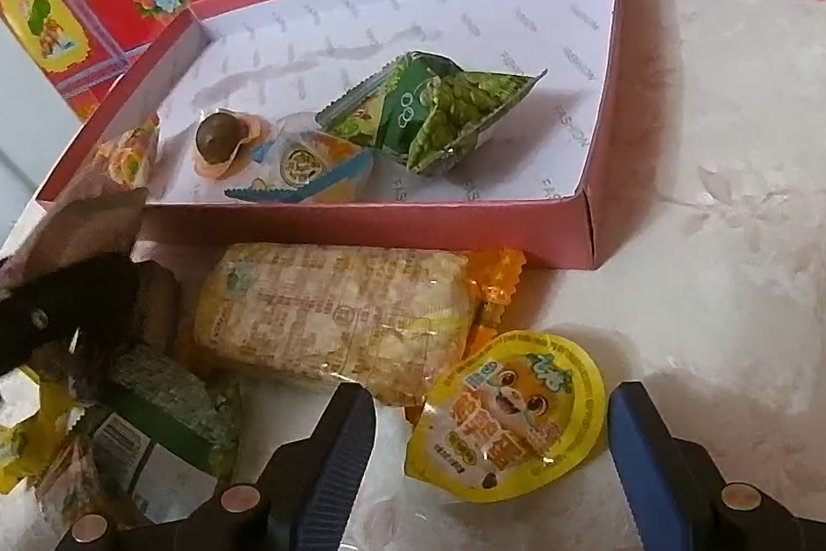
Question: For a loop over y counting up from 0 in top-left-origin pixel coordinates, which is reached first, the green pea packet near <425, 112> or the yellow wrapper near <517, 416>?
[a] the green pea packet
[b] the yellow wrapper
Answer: [a]

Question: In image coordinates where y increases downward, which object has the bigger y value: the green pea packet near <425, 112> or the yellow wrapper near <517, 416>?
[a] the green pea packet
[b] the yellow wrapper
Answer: [b]

